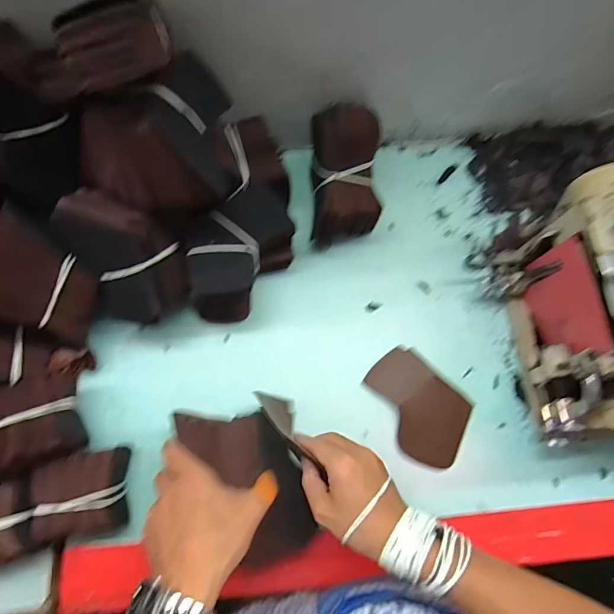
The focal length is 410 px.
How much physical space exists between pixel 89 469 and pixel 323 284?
32.8 centimetres

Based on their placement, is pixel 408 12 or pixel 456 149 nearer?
pixel 408 12

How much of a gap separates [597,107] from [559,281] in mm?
296

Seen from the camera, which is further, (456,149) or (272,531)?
(456,149)

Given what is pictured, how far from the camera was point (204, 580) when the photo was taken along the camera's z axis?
0.296m

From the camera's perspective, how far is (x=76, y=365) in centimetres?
46.3

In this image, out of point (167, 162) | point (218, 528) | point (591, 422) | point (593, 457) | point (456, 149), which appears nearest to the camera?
point (218, 528)

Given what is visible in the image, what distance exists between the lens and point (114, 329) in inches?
19.39

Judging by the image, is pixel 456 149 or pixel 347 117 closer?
pixel 347 117

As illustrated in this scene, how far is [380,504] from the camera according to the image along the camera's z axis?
362 mm

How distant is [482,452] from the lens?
47.9 centimetres

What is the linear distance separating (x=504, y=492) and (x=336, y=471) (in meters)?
0.238

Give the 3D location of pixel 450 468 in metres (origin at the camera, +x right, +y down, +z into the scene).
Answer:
(0.165, 0.186, 0.473)

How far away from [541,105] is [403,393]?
413 millimetres

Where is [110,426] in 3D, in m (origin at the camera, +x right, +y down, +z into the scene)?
(-0.230, 0.140, 0.481)

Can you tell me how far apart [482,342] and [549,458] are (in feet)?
0.491

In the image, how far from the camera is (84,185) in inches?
15.98

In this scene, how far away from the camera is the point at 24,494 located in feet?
1.350

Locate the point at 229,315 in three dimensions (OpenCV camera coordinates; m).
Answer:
(-0.095, 0.011, 0.504)

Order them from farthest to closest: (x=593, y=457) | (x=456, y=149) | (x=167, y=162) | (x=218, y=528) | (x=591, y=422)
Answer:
(x=456, y=149) > (x=593, y=457) > (x=591, y=422) > (x=167, y=162) > (x=218, y=528)

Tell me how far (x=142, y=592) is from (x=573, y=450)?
0.467 metres

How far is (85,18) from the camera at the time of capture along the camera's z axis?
0.293 meters

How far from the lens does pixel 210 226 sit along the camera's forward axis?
1.522 feet
